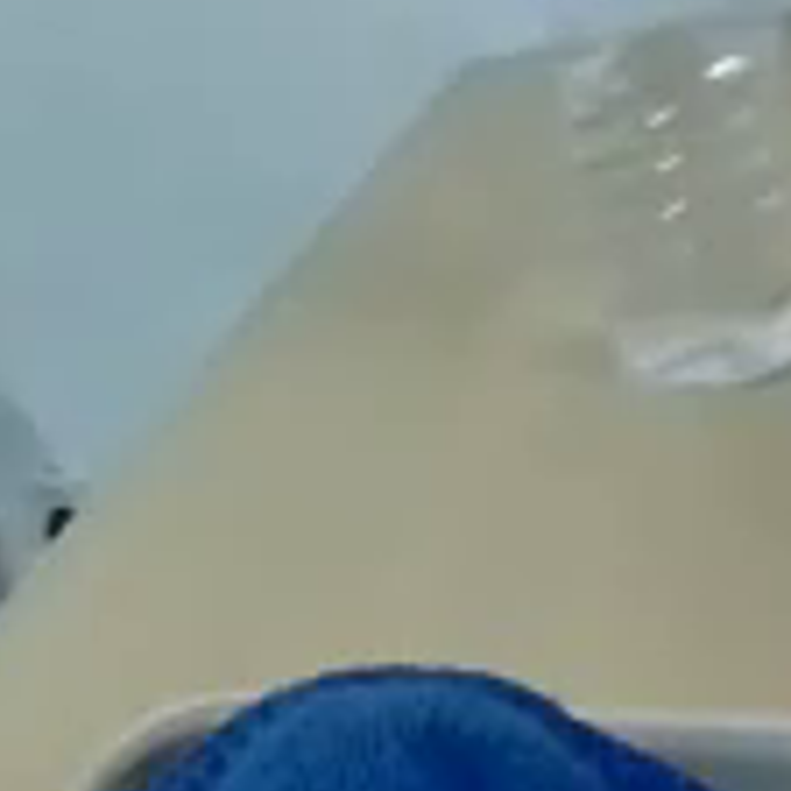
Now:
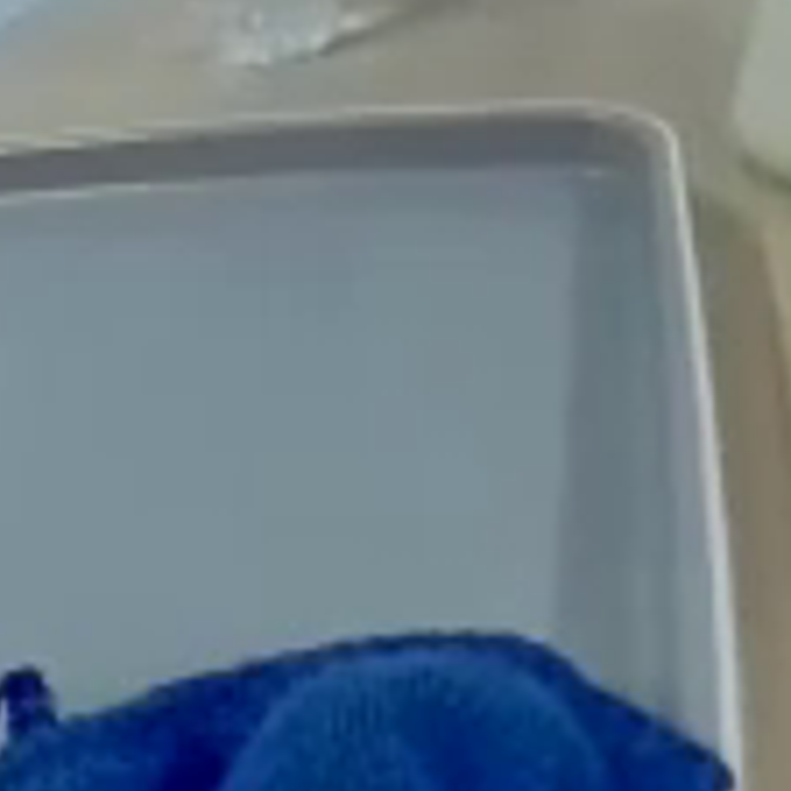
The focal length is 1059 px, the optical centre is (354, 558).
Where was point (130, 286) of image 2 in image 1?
out of view
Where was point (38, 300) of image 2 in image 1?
out of view
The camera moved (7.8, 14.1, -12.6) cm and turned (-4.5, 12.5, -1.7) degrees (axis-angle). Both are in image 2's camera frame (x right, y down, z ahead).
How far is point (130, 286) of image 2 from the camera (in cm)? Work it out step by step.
Match in image 1: out of view, so can't triangulate
Depth by eye ≈ 26.5 cm
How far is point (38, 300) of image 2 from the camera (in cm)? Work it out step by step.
Match in image 1: out of view, so can't triangulate
Depth by eye ≈ 26.7 cm
